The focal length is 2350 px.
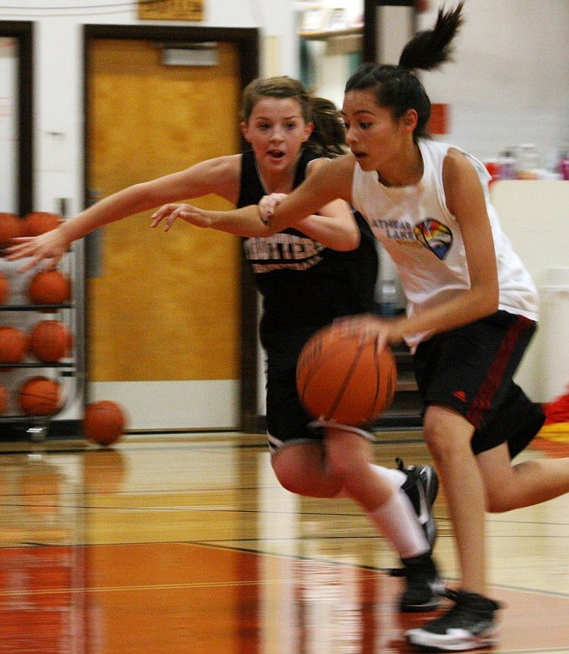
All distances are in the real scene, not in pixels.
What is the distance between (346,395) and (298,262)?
1.29m

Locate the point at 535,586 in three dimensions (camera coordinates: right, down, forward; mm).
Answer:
(678, 700, 6328)

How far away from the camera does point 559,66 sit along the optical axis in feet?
48.6

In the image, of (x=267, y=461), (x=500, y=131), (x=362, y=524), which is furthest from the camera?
(x=500, y=131)

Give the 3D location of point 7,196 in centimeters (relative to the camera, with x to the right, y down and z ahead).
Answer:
(-159, -75, 1345)

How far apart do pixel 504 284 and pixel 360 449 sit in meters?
0.64

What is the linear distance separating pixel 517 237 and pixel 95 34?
9.43ft

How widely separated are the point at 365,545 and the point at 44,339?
17.3 feet

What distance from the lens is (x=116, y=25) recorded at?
13500 mm

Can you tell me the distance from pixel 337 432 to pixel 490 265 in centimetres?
96

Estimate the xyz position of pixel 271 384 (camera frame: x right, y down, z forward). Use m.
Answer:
(-0.04, 0.16, 6.53)

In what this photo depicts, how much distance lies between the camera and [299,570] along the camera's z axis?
6672 millimetres

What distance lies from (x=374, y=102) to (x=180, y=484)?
5178mm

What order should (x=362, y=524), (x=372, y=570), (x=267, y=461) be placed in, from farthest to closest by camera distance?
(x=267, y=461), (x=362, y=524), (x=372, y=570)

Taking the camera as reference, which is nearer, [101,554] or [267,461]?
[101,554]

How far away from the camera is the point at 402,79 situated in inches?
214

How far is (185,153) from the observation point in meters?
13.9

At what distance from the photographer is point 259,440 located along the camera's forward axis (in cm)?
1340

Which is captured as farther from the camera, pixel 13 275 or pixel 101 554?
pixel 13 275

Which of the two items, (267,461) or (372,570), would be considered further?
(267,461)

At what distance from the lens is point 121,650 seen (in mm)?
4988

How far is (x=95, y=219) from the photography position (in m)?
6.43

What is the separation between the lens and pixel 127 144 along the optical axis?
13805mm
